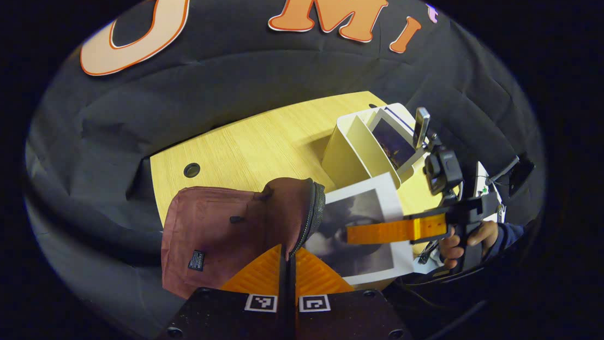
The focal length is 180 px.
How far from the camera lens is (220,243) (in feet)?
1.026

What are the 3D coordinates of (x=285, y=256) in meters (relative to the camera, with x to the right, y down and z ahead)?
(-0.011, 0.071, 0.113)

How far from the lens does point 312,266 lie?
0.100 m

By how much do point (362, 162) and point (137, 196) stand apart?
2.189ft

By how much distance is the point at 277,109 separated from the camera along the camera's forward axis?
0.687m

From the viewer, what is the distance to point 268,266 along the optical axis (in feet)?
0.317

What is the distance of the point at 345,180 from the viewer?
484 millimetres

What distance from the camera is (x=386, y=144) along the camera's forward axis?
0.444m

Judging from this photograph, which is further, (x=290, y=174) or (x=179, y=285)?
(x=290, y=174)

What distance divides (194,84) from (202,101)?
7.5 centimetres

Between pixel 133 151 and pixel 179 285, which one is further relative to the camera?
pixel 133 151

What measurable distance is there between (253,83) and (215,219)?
1.397 feet

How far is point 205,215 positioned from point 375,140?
46.3 centimetres

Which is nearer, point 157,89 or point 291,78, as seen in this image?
point 157,89

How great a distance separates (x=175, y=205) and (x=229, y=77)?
382 mm

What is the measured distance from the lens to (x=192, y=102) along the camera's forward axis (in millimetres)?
375

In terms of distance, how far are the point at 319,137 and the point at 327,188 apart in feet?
0.762

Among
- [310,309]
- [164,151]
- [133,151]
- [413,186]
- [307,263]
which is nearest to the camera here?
[310,309]

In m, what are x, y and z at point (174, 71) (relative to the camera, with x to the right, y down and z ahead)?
(-0.277, -0.267, 0.256)

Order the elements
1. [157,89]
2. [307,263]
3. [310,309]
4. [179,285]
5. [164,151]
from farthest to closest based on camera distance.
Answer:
[164,151] > [157,89] > [179,285] > [307,263] > [310,309]

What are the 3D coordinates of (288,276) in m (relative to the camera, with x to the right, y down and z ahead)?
(-0.006, 0.074, 0.089)

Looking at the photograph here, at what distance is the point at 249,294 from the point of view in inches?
2.35

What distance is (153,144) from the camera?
415mm
